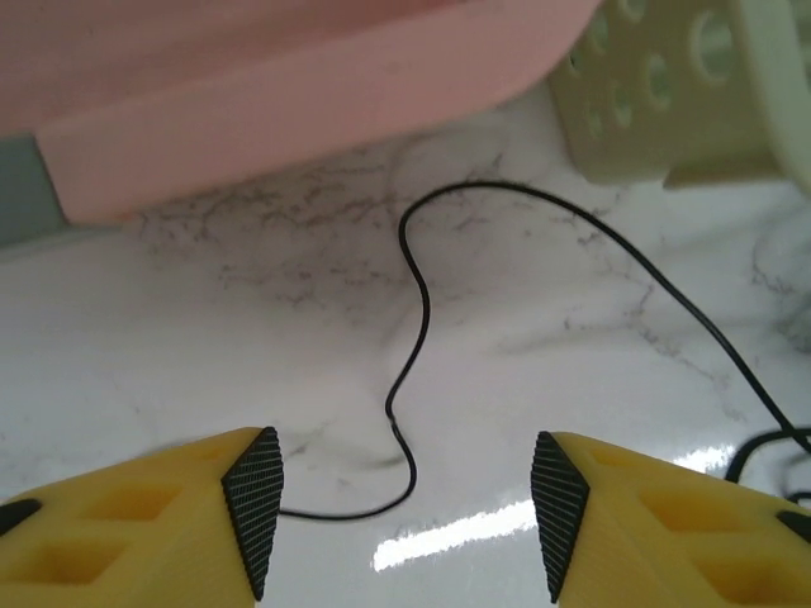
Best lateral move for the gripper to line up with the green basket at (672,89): right.
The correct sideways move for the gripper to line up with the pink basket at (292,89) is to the left.
